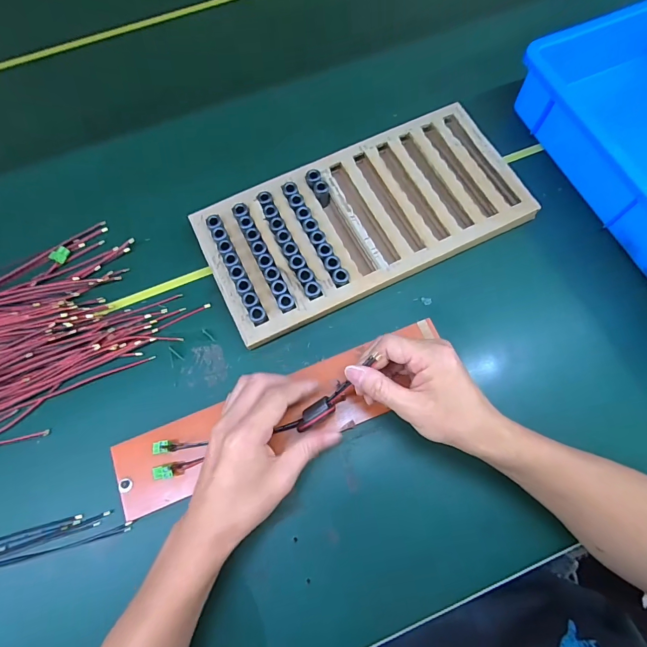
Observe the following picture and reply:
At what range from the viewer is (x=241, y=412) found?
0.317m

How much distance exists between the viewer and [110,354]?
406 millimetres

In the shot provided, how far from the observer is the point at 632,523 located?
297 mm

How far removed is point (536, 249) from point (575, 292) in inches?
2.52

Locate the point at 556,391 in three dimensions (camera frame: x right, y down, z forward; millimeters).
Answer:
(247, 73, 410)

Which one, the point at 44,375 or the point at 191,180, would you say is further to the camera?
the point at 191,180

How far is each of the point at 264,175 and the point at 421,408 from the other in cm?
37.2

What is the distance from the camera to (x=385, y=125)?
0.517 metres

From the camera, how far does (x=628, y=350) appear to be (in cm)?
41.4

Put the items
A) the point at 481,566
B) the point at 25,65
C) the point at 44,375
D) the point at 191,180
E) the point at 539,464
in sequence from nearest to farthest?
the point at 539,464
the point at 481,566
the point at 44,375
the point at 191,180
the point at 25,65

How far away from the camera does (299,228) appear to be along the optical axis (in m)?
0.428

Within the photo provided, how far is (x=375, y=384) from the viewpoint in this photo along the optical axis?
0.322m

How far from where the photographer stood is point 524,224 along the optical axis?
44.2cm

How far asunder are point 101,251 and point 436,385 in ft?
1.333

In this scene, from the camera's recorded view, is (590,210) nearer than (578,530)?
No

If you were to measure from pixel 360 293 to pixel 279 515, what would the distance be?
0.230 metres

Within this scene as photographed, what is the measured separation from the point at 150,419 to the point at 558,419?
428mm

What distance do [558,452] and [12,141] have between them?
2.566 feet

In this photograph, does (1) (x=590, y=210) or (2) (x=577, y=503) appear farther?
(1) (x=590, y=210)

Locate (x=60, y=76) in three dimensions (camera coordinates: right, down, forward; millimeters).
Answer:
(-396, -373, 582)

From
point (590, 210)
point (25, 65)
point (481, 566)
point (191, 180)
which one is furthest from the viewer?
point (25, 65)

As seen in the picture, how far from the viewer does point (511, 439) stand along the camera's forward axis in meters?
0.308

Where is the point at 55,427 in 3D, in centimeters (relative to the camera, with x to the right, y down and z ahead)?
(-27.5, 10.6, 39.6)
